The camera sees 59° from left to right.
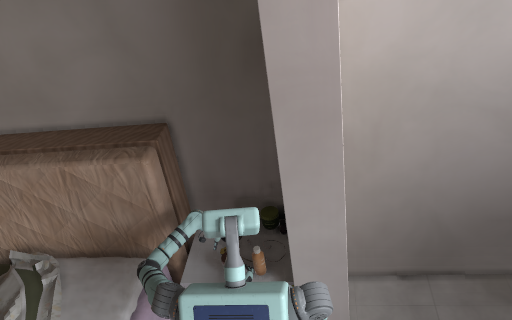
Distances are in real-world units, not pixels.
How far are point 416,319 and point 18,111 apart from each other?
7.288 feet

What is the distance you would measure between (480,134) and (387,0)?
751 mm

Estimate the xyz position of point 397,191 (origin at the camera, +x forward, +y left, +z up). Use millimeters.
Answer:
(2228, -694, -155)

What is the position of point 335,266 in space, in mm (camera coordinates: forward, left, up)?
(1837, -322, -431)

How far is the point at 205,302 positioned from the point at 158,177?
819 millimetres

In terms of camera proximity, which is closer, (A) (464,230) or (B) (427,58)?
(B) (427,58)

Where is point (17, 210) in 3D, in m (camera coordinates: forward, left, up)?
(2.152, 1.130, -0.239)

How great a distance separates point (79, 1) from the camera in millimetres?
1862

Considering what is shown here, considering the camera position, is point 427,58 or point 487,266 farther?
point 487,266

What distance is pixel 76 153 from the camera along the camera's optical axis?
2042mm

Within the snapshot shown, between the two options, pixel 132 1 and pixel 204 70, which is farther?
pixel 204 70

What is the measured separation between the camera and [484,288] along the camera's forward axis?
7.865 ft

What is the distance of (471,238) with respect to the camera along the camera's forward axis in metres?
2.345

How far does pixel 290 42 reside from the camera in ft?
4.402

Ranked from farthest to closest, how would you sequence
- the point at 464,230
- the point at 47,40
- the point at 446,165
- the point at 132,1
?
the point at 464,230, the point at 446,165, the point at 47,40, the point at 132,1

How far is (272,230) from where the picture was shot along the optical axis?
2320 millimetres

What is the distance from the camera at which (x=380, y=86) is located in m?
1.934

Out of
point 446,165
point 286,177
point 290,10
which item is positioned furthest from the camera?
point 446,165

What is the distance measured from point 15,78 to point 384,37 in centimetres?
165.1

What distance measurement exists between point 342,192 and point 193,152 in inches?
34.25

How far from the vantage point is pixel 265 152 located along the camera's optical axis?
2.180 metres

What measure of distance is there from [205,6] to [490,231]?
1.771 metres

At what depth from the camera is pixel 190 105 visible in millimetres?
2079
